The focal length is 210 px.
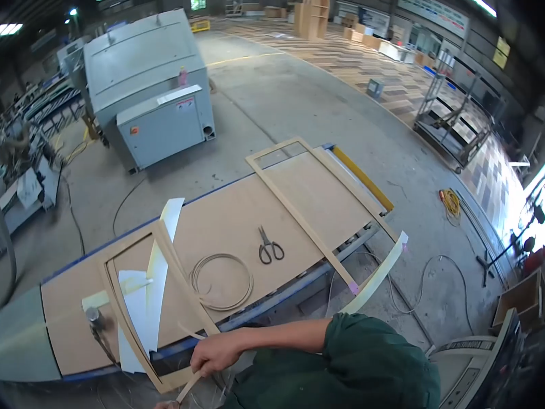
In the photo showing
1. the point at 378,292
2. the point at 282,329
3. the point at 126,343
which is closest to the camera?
the point at 282,329

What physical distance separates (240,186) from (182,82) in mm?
1138

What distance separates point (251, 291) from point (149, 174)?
1.729 meters

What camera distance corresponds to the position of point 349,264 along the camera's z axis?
5.533 ft

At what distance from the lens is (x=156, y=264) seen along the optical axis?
84.5cm

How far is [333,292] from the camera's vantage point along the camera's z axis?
4.687 ft

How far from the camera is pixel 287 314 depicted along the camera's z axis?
129.2 cm

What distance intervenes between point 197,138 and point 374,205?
1626 millimetres

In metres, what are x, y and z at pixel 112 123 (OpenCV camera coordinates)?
(-1.374, -0.718, 1.320)

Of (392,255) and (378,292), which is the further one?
(378,292)

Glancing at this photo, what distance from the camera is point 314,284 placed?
4.633 ft

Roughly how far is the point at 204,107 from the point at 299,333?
1.886 metres

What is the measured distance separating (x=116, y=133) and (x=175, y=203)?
3.786ft

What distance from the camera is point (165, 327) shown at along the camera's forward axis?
2.316ft

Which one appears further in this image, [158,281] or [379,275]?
[379,275]

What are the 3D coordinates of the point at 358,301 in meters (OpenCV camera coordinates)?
(0.408, 0.449, 0.846)

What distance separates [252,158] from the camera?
1283 millimetres

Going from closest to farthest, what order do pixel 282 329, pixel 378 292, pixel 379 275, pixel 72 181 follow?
pixel 282 329 → pixel 379 275 → pixel 378 292 → pixel 72 181

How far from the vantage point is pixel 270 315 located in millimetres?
1310

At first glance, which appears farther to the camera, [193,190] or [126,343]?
[193,190]

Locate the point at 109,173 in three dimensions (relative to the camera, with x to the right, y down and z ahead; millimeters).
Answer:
(-1832, -361, 1820)

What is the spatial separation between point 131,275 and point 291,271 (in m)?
0.783

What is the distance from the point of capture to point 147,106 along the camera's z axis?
1.309 m
